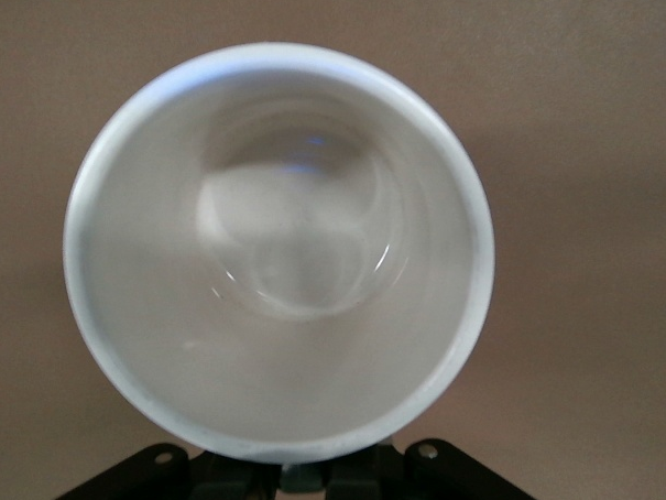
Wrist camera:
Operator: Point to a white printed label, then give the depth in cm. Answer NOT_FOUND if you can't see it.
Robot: NOT_FOUND
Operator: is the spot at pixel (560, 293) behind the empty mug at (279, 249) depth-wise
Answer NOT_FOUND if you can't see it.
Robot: yes
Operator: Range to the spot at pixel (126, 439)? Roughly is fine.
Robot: about 25 cm
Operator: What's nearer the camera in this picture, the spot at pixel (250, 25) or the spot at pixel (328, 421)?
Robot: the spot at pixel (328, 421)
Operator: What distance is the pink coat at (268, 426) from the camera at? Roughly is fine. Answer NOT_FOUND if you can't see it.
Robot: NOT_FOUND
